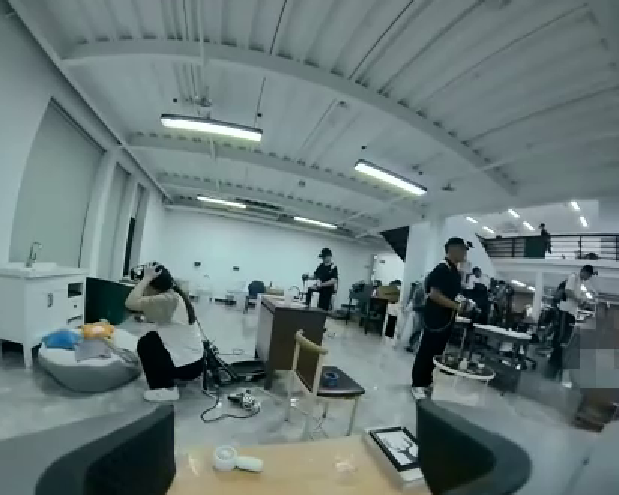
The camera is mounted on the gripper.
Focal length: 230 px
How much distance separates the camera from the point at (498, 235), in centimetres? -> Depth: 492 centimetres.
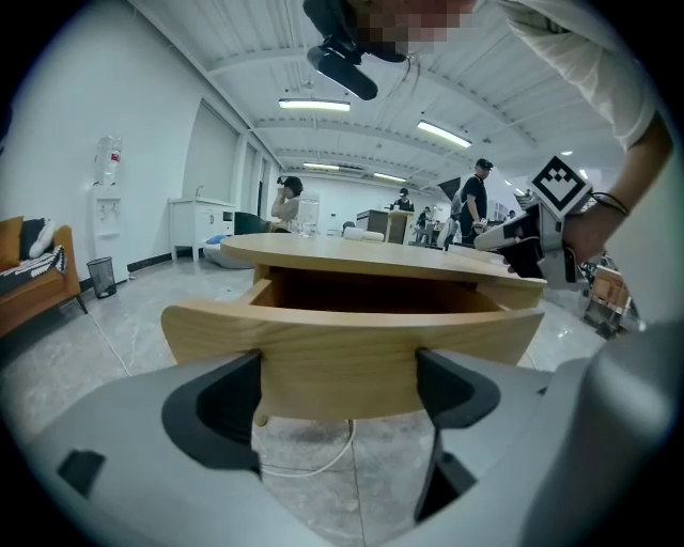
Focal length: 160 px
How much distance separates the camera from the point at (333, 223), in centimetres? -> Depth: 570 centimetres.
